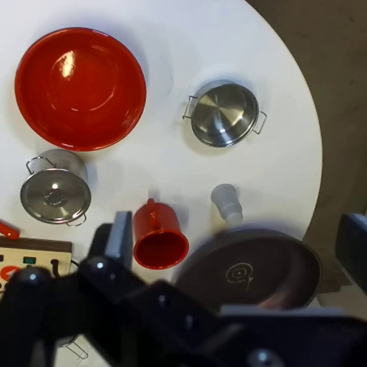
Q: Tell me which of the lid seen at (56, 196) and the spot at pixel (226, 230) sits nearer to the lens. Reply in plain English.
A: Pretty sure it's the lid seen at (56, 196).
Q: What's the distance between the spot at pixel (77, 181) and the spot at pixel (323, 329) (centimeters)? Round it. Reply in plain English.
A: Roughly 47 centimetres in a straight line.
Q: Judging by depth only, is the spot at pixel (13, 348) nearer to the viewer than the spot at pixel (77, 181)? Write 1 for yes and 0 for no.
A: 1
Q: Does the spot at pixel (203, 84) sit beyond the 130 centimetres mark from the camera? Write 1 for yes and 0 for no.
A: 0
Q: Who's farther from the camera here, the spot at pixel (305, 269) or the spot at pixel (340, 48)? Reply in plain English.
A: The spot at pixel (340, 48) sits farther back.
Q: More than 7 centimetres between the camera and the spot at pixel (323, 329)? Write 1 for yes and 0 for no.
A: 1
